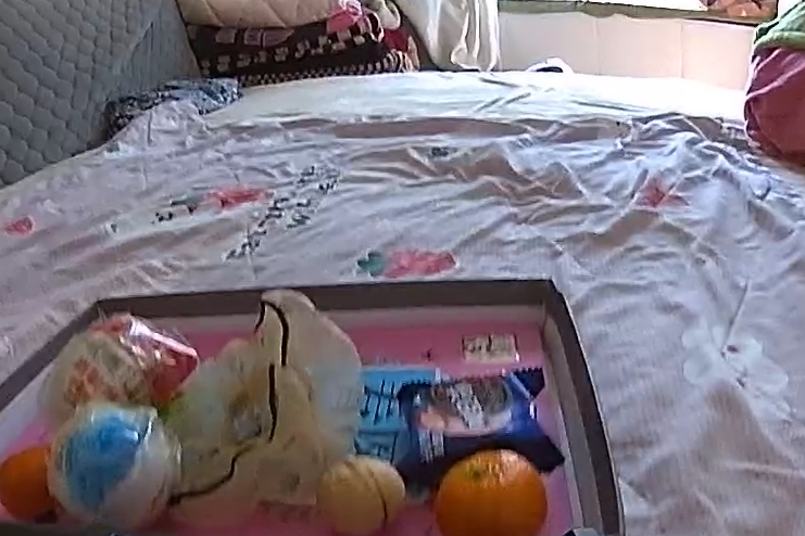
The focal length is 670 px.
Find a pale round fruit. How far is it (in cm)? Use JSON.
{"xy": [361, 495], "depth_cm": 23.6}
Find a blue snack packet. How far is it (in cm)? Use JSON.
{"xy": [470, 411], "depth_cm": 27.5}
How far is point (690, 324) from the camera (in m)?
0.375
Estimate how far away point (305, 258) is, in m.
0.536
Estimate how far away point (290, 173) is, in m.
0.757
